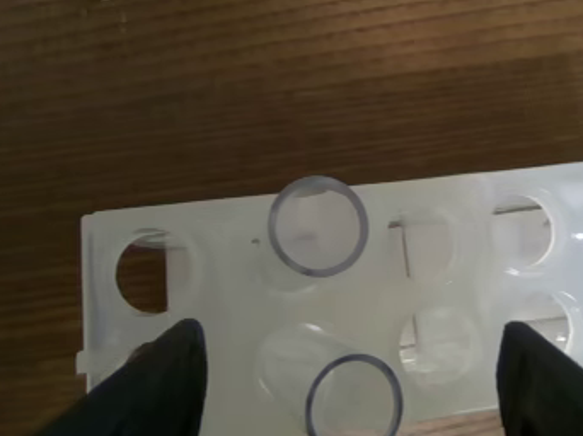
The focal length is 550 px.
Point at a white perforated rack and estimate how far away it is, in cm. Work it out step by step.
Location: (208, 271)
Edge pixels: (443, 178), (466, 410)
Size in pixels = √((466 − 443)² + (410 − 178)²) = 233 px
Physical size ≈ 5.4 cm
Depth = focal length × physical size / size in pixels = 550 × 5.4 / 233 = 12.7 cm
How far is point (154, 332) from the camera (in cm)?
12.0
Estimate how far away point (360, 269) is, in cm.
13.1
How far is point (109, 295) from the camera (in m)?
0.121
